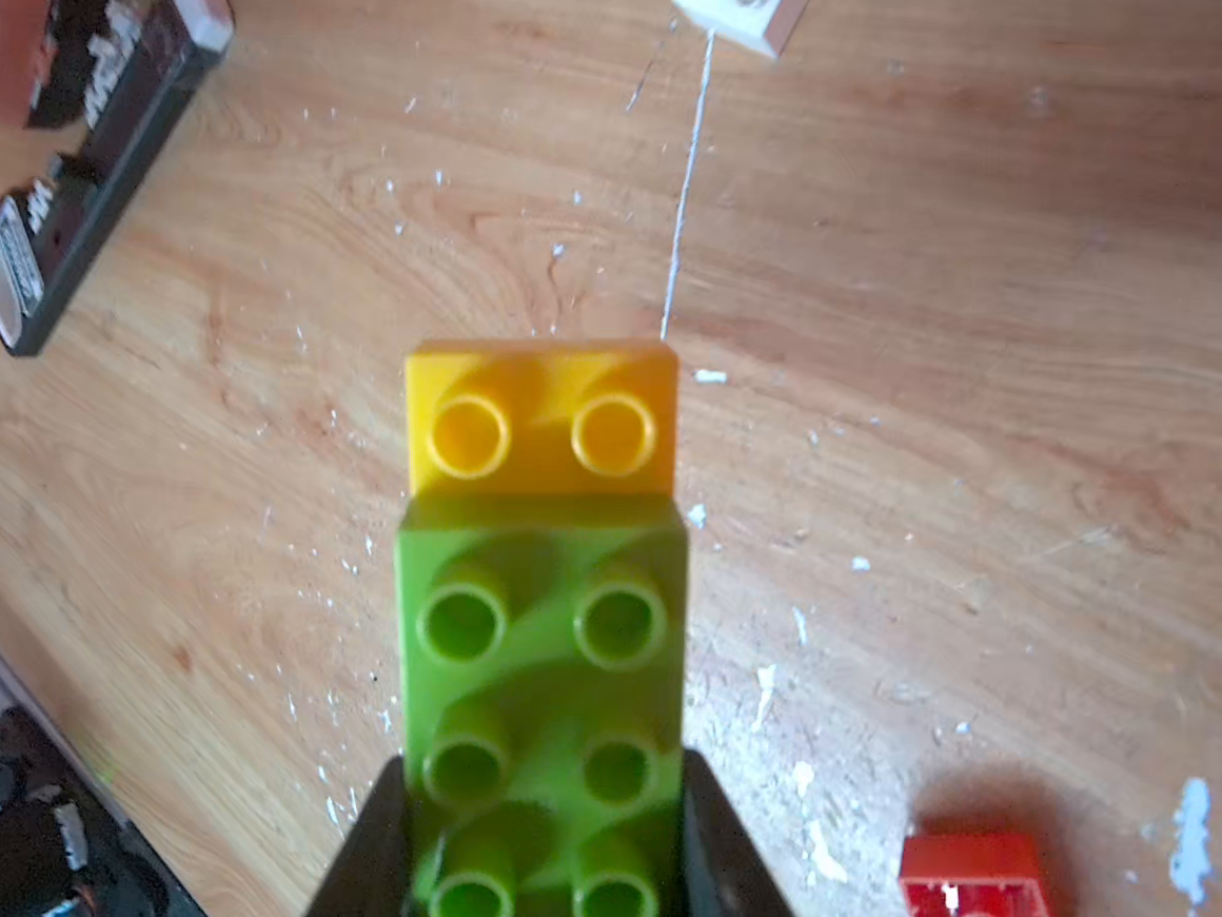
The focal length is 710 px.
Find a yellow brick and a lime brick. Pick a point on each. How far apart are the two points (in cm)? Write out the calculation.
Yellow brick: at (543, 418), depth ≈ 7.7 cm
Lime brick: at (543, 650), depth ≈ 7.5 cm
Difference across the image ≈ 2.3 cm
Depth difference = 7.7 − 7.5 = 0.2 cm
Distance = √(difference across the image² + depth difference²) = √(2.3² + 0.2²) = 2.3 cm
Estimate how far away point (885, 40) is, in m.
0.204
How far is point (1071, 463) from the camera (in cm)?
18.3
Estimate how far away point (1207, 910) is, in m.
0.171
